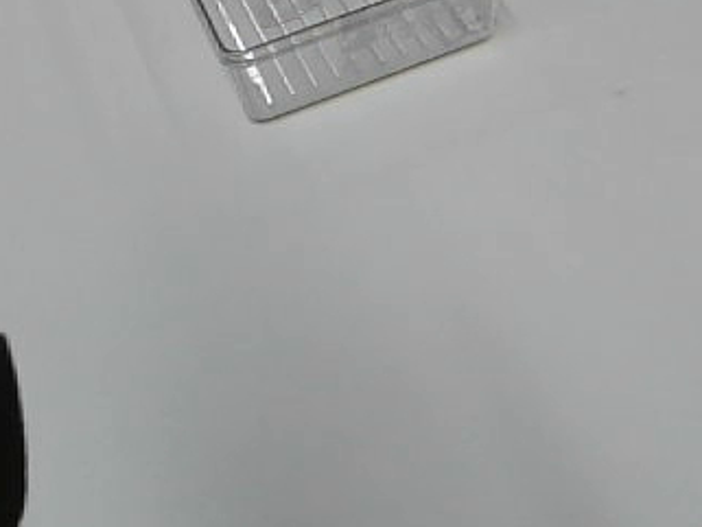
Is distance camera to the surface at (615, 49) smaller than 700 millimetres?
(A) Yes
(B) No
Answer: A
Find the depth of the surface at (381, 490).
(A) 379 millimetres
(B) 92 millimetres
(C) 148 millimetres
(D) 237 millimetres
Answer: A
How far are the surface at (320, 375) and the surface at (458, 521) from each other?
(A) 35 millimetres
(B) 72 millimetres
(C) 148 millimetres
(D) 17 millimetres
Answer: B
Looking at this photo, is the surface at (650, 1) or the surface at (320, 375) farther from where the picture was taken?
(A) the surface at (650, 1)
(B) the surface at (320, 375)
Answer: A
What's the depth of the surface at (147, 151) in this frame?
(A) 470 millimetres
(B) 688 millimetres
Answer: A
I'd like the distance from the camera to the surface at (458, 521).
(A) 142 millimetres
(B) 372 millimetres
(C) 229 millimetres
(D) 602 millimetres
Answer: B
